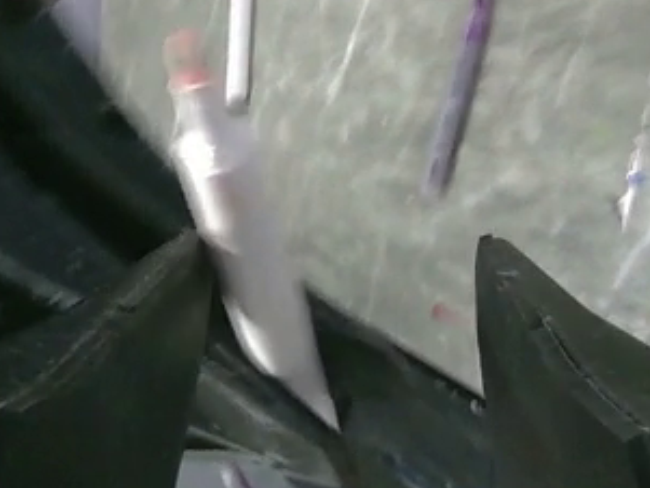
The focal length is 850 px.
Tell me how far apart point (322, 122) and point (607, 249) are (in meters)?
0.196

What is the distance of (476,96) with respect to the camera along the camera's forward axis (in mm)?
397

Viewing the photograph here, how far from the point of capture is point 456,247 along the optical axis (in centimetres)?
42.3

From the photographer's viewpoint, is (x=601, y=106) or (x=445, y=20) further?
(x=445, y=20)

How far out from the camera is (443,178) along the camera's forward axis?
0.421 meters

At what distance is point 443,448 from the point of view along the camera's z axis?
449 millimetres

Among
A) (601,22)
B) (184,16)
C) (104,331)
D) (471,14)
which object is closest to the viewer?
(104,331)

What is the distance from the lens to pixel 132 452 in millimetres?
108

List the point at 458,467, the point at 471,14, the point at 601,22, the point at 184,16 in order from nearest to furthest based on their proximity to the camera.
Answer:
the point at 601,22 → the point at 471,14 → the point at 458,467 → the point at 184,16

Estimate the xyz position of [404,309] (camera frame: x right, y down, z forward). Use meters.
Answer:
(0.043, 0.035, 0.460)

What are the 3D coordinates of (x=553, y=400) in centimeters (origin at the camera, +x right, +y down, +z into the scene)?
(2.3, 1.6, 8.6)

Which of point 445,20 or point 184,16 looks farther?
point 184,16

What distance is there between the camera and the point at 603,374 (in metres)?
0.086

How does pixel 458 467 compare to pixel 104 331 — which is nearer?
pixel 104 331

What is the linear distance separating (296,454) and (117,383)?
71mm

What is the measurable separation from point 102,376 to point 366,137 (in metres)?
0.379

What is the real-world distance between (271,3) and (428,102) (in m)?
0.147

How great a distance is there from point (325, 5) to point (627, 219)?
0.219 metres

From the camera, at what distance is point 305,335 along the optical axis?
0.164 m

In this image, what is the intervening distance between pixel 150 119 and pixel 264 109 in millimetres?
157

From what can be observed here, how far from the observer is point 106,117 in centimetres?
17.9

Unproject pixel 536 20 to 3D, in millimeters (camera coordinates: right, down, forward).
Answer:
(93, -98, 362)

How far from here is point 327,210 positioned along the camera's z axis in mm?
501
